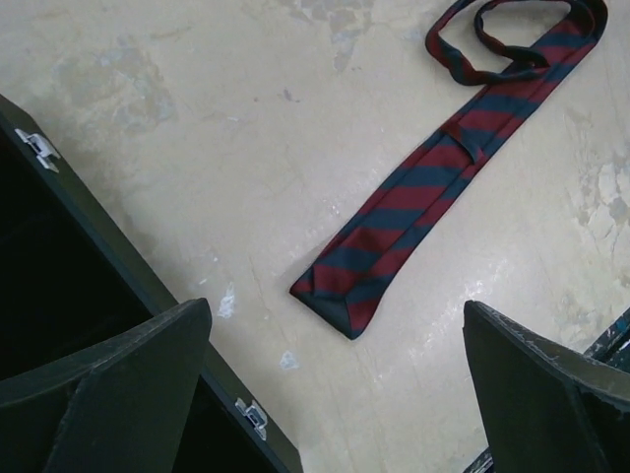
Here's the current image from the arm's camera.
depth reading for pixel (493, 404): 11.1 centimeters.
line length pixel (250, 163) to pixel (269, 158): 1.7 centimeters.
pixel (563, 306) z distance from camera: 40.1 centimeters.
